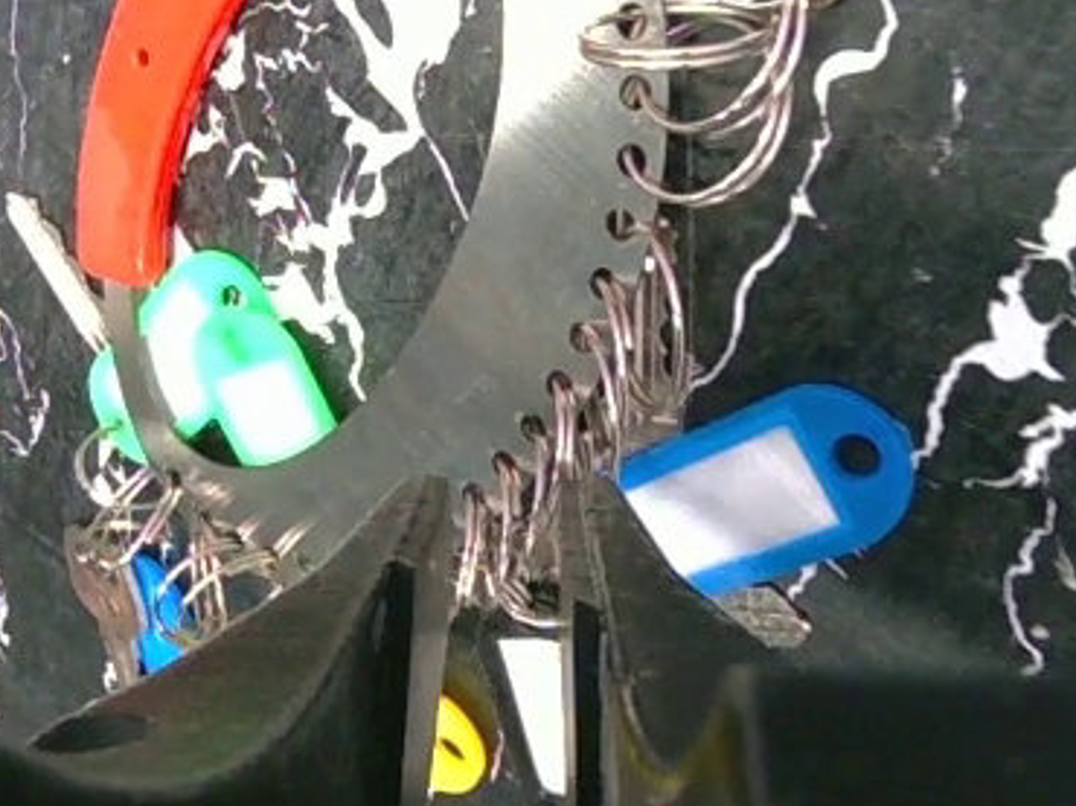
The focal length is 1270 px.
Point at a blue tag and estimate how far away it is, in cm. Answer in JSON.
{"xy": [763, 496], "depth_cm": 16.1}
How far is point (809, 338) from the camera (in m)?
0.155
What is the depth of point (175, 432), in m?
0.214
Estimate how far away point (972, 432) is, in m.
0.149
